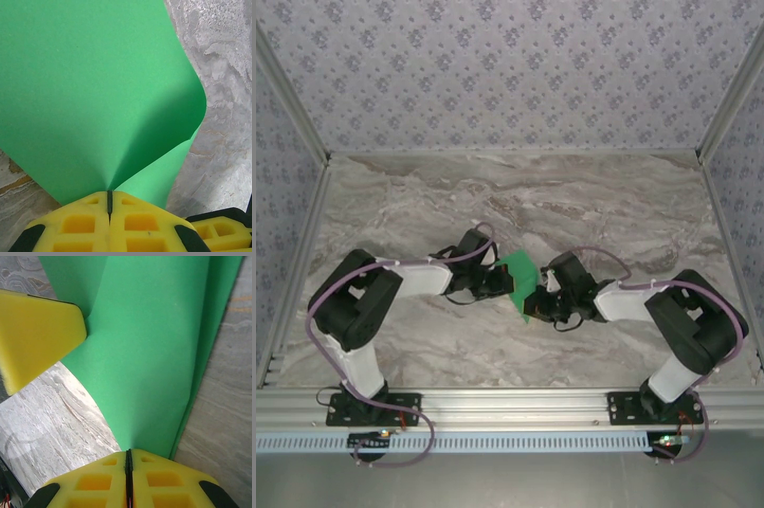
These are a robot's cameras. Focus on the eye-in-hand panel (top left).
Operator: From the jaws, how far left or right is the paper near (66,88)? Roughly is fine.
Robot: 2 cm to the left, roughly.
